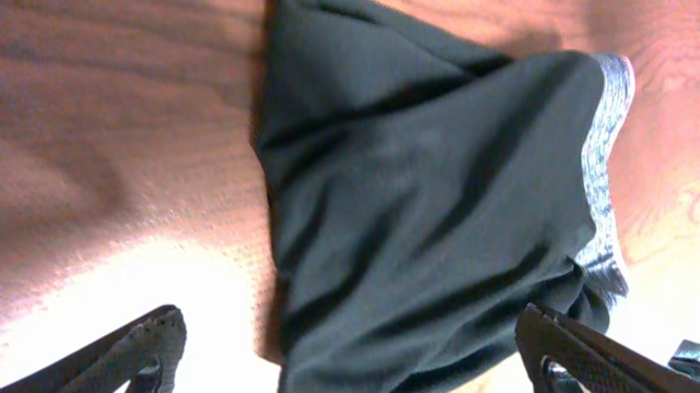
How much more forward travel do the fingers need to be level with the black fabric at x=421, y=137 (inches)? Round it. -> For the fingertips to be even with the black fabric at x=421, y=137, the arm must advance 4 inches.
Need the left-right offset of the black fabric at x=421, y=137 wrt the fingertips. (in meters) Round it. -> Measured left/right from the fingertips, the black fabric at x=421, y=137 sits 0.04 meters right.
